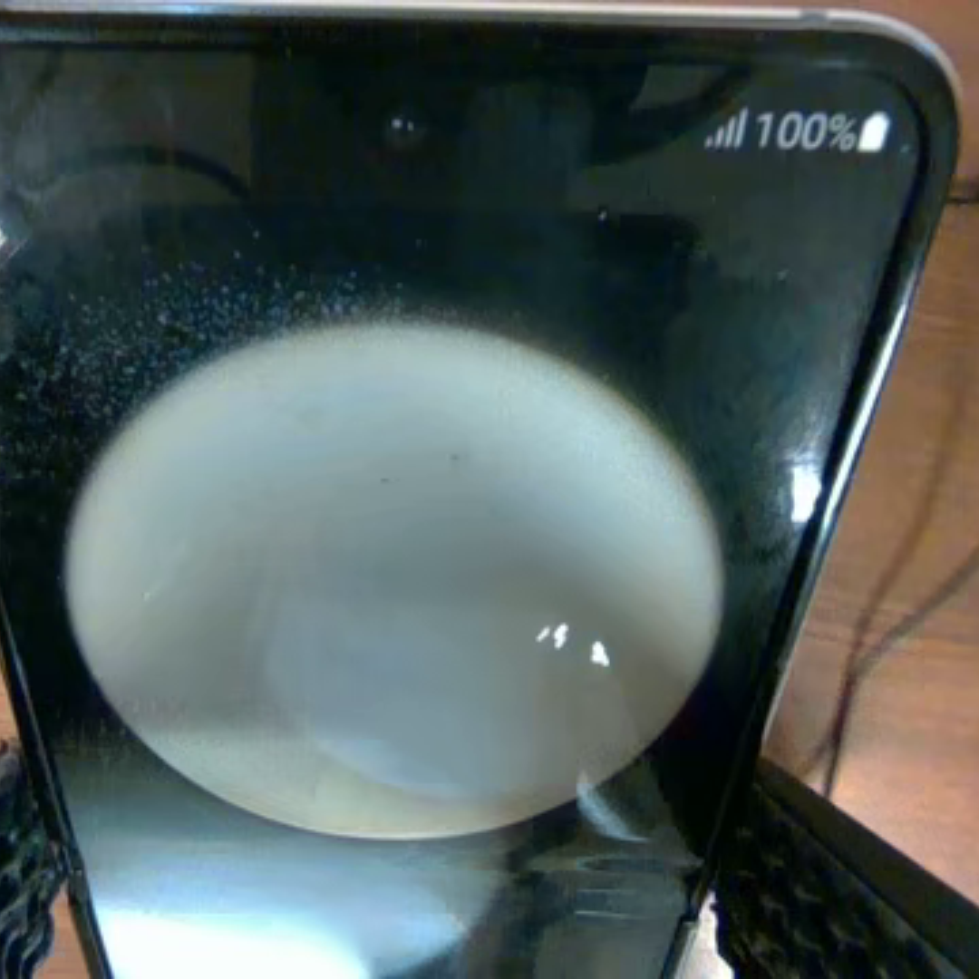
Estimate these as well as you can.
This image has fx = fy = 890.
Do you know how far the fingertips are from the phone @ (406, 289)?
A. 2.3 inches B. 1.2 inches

A

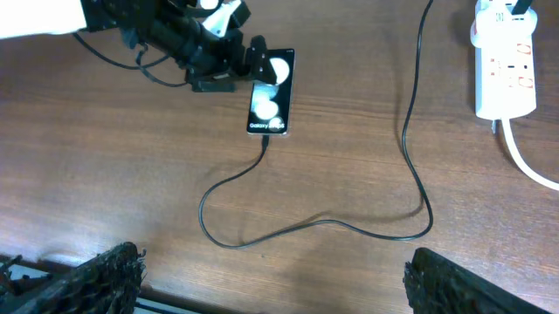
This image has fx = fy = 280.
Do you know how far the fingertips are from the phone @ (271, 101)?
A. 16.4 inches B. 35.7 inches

A

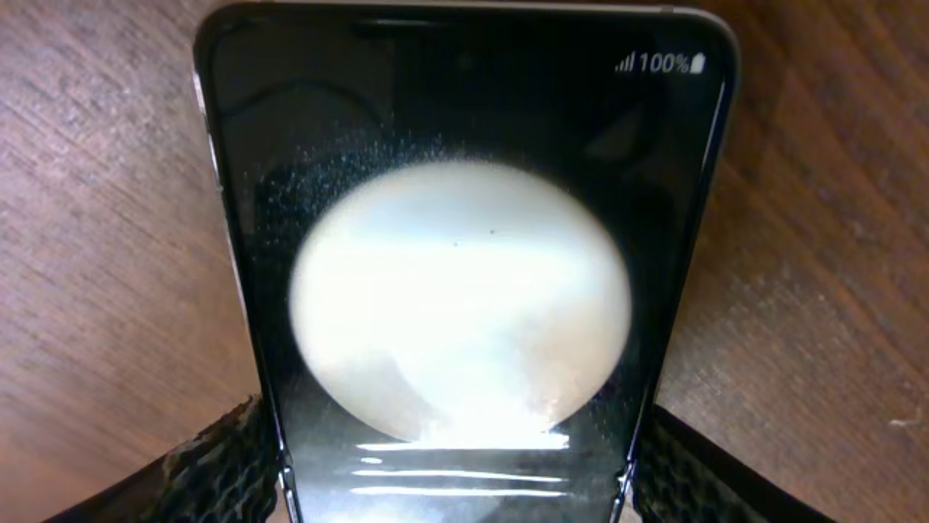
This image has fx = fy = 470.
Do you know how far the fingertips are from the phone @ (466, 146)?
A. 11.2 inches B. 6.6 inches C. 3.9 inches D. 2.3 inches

D

